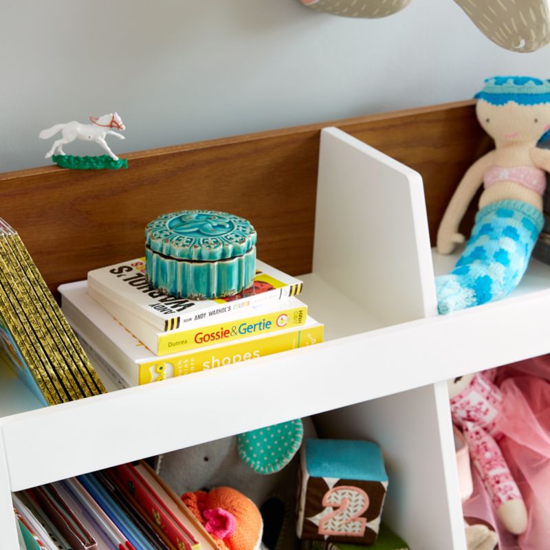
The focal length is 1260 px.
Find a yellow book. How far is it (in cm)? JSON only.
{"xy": [172, 364], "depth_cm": 106.3}
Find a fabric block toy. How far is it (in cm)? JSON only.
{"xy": [340, 491], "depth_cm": 123.3}
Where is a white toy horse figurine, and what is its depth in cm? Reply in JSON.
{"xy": [85, 133], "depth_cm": 115.7}
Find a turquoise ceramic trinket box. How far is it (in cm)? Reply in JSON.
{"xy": [200, 254], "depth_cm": 108.2}
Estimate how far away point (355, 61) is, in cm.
134.1
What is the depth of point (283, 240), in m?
1.318
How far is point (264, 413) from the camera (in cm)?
108.0
